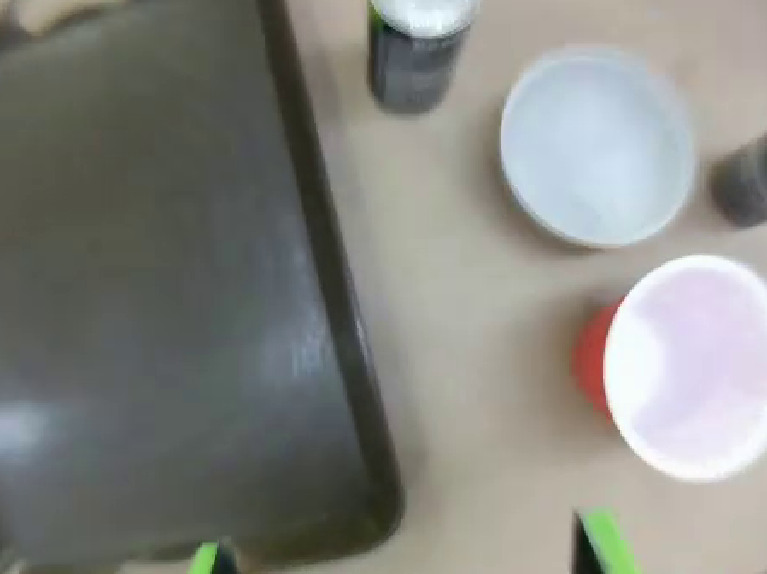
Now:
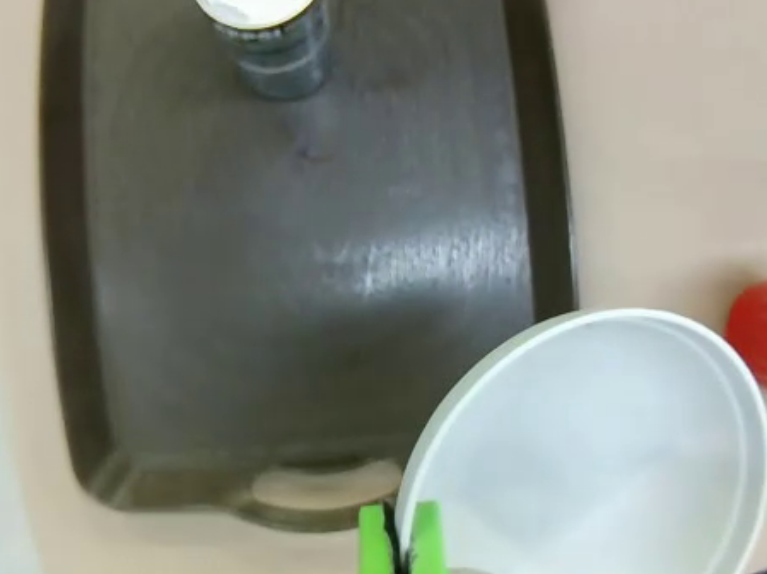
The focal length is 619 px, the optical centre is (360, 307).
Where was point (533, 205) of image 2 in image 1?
[331, 281]
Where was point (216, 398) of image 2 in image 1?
[73, 499]
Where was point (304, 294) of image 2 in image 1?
[130, 399]
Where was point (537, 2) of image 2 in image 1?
[310, 81]
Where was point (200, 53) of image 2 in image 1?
[22, 197]
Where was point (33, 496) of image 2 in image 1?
out of view
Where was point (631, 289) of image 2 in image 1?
[447, 346]
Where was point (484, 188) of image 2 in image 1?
[279, 274]
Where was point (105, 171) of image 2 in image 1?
out of view
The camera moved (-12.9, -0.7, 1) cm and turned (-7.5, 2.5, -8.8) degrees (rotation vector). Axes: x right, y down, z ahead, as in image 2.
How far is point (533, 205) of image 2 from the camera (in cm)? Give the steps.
Match in image 1: (331, 281)
Lens distortion: small
With the camera's turn undone = (331, 281) rotated by (7.5, -2.5, 8.8) degrees = (314, 193)
Disparity in x = 314 - 533 = -219 px
Pixels from centre = 314 - 360 = -46 px
Depth = (focal length * move right - pixels from centre * move ahead) / disparity = (619 * (-12.9) - (-46) * 1) / (-219) = (-7985.1 - (-46)) / (-219) = -7939.1 / (-219) = 36.3 cm
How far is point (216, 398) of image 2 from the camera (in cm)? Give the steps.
Match in image 1: (73, 499)
Lens distortion: too large to triangulate
Depth by eye: about 34.8 cm
